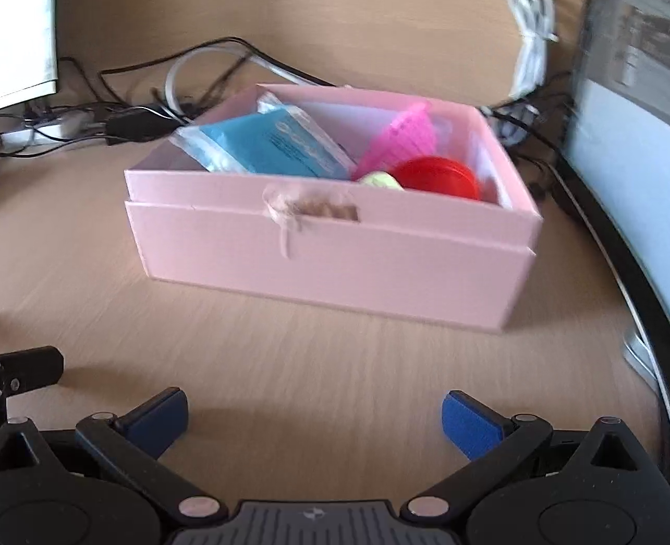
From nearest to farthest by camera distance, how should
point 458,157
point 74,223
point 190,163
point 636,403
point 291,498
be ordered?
point 291,498, point 636,403, point 190,163, point 74,223, point 458,157

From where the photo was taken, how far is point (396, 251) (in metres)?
0.167

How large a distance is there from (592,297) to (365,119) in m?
0.218

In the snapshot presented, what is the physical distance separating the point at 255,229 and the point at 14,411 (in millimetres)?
147

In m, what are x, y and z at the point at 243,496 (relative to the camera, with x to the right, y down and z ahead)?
(-0.031, 0.078, 0.117)

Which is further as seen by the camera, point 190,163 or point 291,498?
point 190,163

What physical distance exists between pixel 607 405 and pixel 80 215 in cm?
37.4

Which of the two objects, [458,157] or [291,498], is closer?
[291,498]

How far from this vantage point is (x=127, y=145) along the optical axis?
1.249ft

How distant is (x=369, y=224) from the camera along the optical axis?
165mm

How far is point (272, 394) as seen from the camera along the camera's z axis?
0.499 ft

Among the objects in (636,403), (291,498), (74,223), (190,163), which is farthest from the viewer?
(74,223)

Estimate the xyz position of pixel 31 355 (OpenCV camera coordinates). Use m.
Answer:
(-0.131, 0.033, 0.127)

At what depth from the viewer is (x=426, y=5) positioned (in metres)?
0.326

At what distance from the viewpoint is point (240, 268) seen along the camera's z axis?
187 millimetres

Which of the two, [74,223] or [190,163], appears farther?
[74,223]

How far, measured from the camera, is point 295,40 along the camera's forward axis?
0.378m

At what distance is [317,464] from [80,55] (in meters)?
0.603

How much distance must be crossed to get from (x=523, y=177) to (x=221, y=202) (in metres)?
0.306

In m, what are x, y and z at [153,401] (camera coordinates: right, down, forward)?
(-0.053, 0.037, 0.101)

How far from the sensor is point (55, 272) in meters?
0.207

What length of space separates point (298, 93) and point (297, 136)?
12.3 centimetres

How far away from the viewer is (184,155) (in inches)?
7.94
